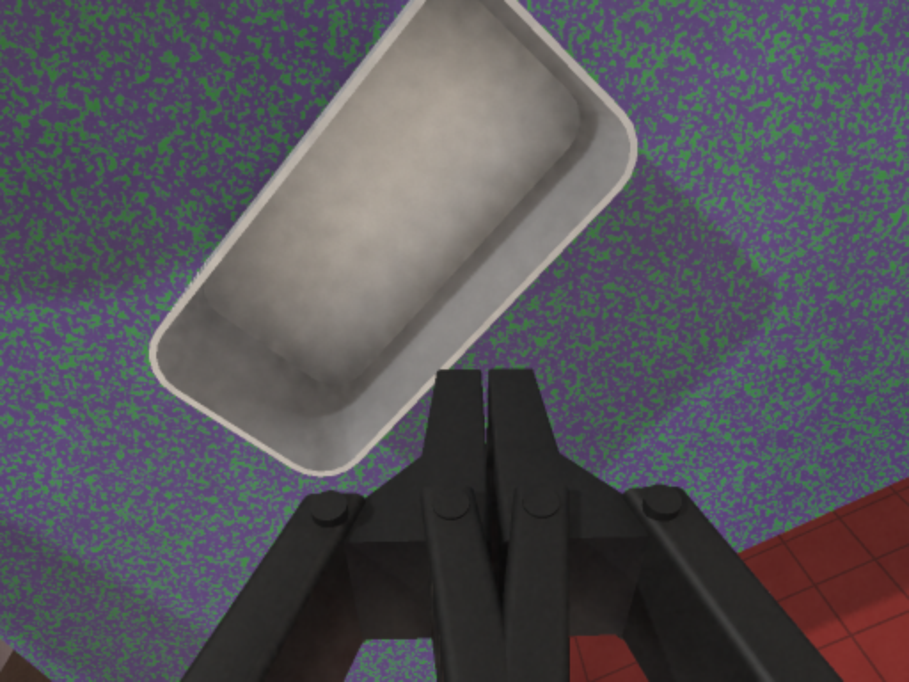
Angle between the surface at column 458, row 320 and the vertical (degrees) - 0°
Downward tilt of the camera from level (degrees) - 64°
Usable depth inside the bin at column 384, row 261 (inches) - 2 in
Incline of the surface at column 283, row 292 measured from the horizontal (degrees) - 0°
